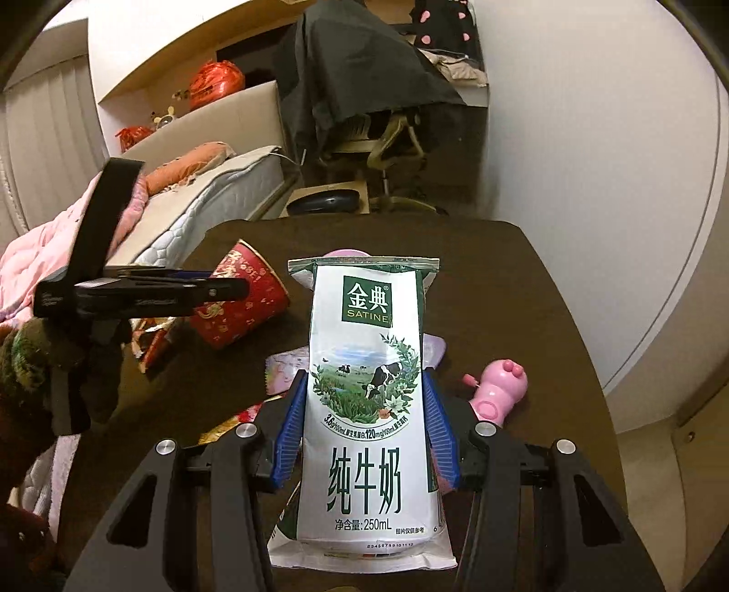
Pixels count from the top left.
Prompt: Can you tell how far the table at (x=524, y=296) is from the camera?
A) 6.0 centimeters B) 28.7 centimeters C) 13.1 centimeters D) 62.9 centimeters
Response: B) 28.7 centimeters

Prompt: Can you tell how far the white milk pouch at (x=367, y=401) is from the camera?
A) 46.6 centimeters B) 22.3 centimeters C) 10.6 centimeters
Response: C) 10.6 centimeters

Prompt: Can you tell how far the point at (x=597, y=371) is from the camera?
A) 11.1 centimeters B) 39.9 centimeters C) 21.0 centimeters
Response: B) 39.9 centimeters

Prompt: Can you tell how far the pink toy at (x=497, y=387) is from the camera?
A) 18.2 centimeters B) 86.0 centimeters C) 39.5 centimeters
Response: A) 18.2 centimeters

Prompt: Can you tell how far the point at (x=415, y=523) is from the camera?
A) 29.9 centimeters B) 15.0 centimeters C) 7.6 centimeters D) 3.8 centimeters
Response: C) 7.6 centimeters

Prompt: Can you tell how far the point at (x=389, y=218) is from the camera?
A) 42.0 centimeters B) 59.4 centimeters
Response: A) 42.0 centimeters

